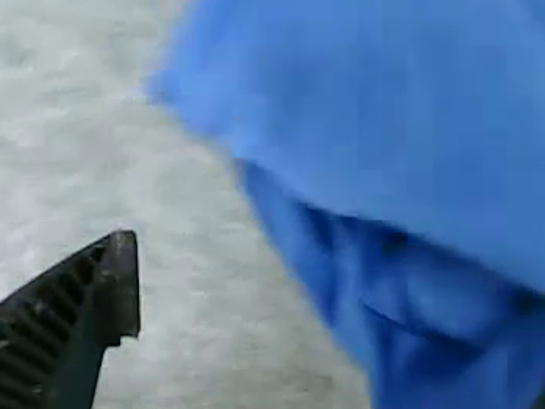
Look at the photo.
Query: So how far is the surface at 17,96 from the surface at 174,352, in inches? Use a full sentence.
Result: The surface at 17,96 and the surface at 174,352 sit about 4.6 inches from each other.
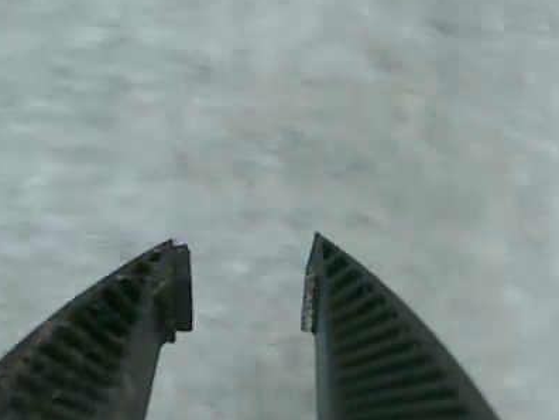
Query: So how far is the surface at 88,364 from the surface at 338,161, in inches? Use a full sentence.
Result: The surface at 88,364 and the surface at 338,161 sit about 5.9 inches from each other.
